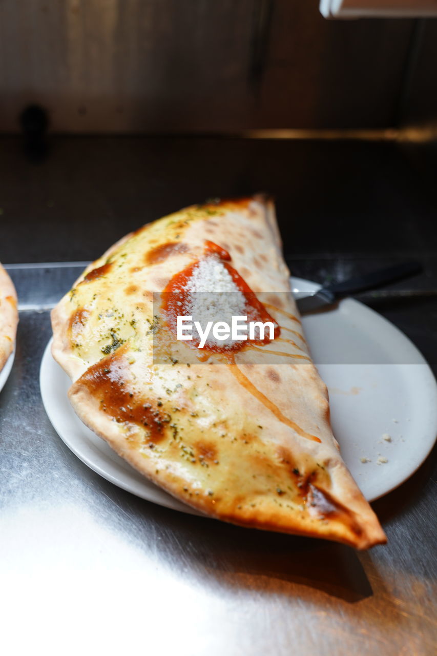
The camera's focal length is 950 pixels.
[INFO] distance point (407, 3) to the grated cheese sprinkle at (214, 298): 22.8 cm.
[INFO] the grated cheese sprinkle depth: 64.8 cm.
[INFO] point (142, 275) camera depth: 66.0 cm.
[INFO] point (407, 3) depth from viewpoint: 60.5 cm.
[INFO] point (161, 330) camera distance: 61.6 cm.
[INFO] point (150, 262) observed depth: 67.6 cm.
[INFO] spatial distance point (142, 275) to point (150, 262): 2.0 cm.
